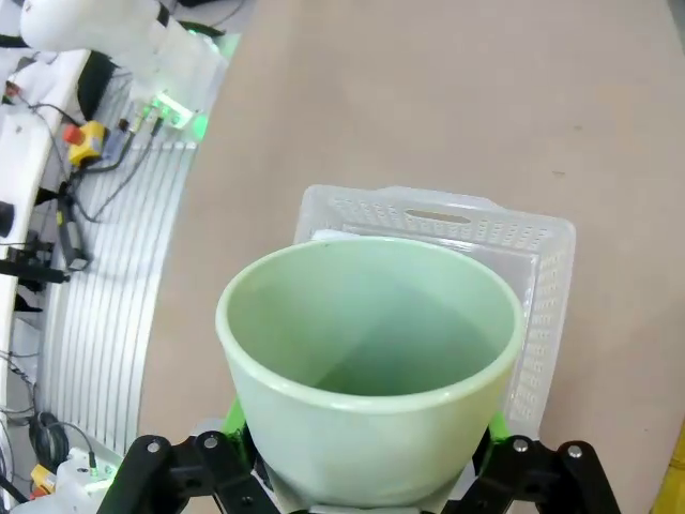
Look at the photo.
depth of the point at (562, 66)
about 13.2 inches

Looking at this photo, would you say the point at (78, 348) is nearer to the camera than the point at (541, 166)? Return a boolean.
false

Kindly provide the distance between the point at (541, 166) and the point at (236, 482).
about 14.2 inches

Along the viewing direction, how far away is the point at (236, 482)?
about 3.3 inches

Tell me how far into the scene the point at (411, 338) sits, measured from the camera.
about 5.3 inches

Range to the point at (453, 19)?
about 14.9 inches

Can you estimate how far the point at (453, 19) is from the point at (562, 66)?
about 5.4 inches

